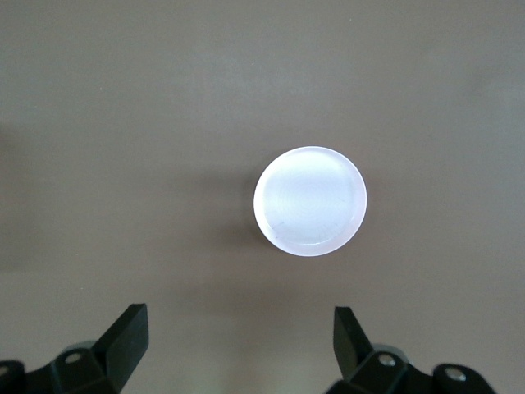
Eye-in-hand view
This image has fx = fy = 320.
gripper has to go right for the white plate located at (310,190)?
yes
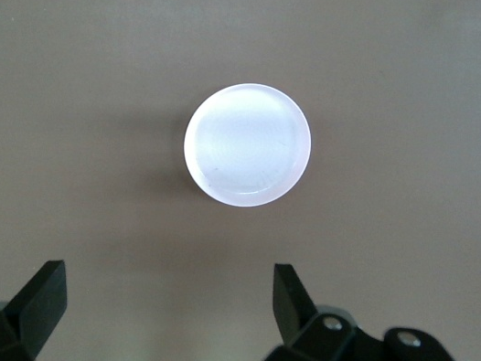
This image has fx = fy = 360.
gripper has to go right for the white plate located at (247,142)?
yes
